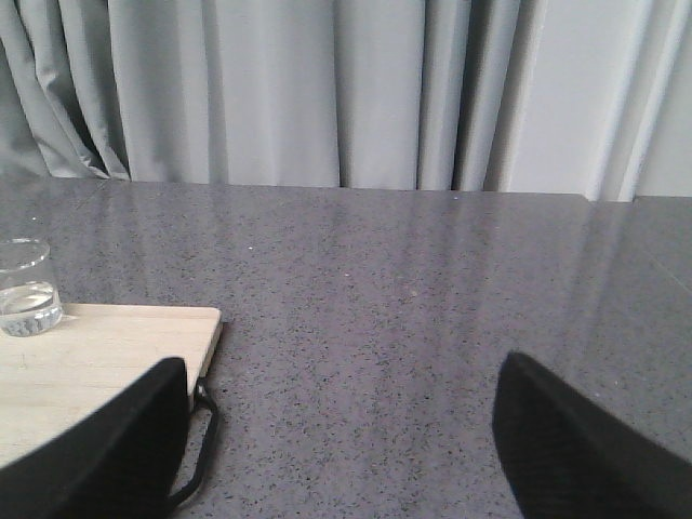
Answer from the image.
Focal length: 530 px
- Tell me how far into the scene the spot at pixel (171, 27) sits, measured from the camera.
- Around 67.5 centimetres
- What's the camera's distance to the spot at pixel (642, 403)?
- Around 39.6 centimetres
- which is deeper the spot at pixel (282, 47) or the spot at pixel (637, 451)
- The spot at pixel (282, 47)
- What's the camera depth reading for the spot at pixel (489, 66)?
- Around 68.3 centimetres
- From the camera, how far is the spot at pixel (495, 471)?
- Around 33.6 centimetres
- please estimate depth for the spot at pixel (173, 162)
- Around 75.3 centimetres
